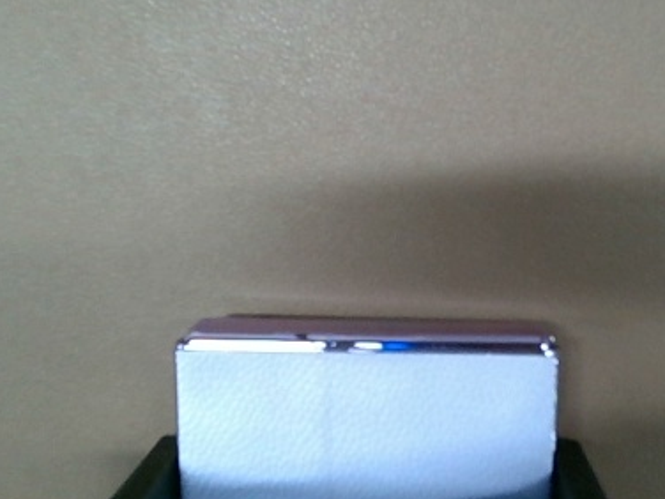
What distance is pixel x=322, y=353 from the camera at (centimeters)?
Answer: 13.3
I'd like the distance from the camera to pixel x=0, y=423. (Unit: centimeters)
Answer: 16.7
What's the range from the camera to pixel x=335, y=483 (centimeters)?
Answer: 13.7
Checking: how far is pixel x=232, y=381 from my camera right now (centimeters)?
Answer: 13.7
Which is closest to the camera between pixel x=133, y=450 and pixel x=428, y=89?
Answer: pixel x=428, y=89
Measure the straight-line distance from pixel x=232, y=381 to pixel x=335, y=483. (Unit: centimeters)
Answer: 2.8
